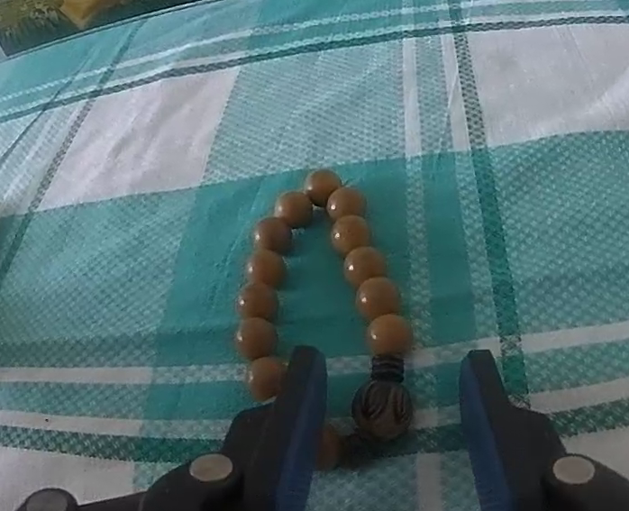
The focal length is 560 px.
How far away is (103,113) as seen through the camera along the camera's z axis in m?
0.24

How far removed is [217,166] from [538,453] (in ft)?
0.50

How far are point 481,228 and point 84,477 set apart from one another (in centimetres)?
13.3

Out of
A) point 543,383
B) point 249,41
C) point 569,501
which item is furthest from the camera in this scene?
point 249,41

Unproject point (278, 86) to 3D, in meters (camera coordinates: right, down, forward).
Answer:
(-0.016, -0.069, 0.222)

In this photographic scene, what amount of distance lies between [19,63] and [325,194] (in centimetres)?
27.4

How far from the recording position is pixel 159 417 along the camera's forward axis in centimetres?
14.2

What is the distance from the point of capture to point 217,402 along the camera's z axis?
14.2 cm

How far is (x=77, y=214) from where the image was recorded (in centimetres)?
20.3

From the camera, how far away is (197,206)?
0.19 meters

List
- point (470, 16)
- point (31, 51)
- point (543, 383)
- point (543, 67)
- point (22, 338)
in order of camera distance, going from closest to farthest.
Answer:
point (543, 383) < point (22, 338) < point (543, 67) < point (470, 16) < point (31, 51)

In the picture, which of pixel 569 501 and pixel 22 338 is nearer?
pixel 569 501

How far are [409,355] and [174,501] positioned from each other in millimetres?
78

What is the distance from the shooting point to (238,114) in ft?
0.71

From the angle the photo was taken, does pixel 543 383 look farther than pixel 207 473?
Yes

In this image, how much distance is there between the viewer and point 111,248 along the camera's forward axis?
0.604 feet

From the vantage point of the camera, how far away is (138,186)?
0.20 meters

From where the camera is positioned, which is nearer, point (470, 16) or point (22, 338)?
point (22, 338)

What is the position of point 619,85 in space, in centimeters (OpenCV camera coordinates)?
(11.4, -6.4, 17.8)

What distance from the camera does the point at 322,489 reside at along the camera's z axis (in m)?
0.12

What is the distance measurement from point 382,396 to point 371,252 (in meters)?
0.04

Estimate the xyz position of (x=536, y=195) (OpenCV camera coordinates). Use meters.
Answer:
(0.067, -0.018, 0.157)

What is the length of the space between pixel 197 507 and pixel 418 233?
107 mm
